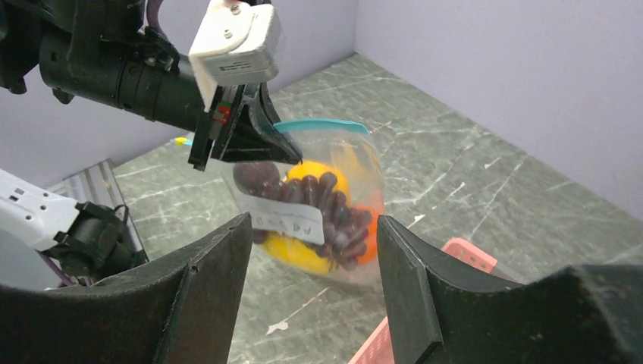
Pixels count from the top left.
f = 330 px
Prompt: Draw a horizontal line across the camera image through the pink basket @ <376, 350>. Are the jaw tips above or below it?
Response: In the camera image, the jaw tips are above the pink basket @ <376, 350>.

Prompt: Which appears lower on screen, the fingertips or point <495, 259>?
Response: Point <495, 259> is lower in the shot.

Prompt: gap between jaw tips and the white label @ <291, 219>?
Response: approx 216 mm

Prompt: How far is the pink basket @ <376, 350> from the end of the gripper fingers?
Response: I estimate 338 mm.

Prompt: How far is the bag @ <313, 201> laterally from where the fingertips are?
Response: Probably 9 mm left.

